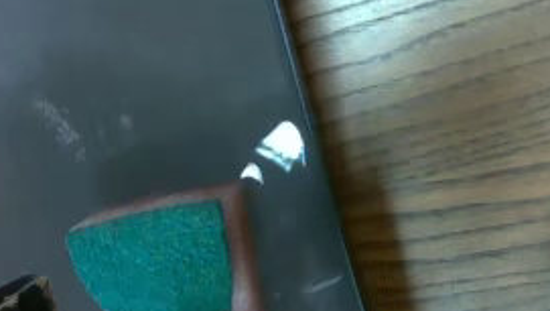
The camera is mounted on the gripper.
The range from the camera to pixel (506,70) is 8.6 in.
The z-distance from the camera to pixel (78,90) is 9.9 in.
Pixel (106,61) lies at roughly 9.7 in from the camera.
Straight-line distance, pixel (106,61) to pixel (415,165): 4.6 in.
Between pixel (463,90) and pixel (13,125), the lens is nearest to pixel (463,90).
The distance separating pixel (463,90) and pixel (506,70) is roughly 0.6 in.
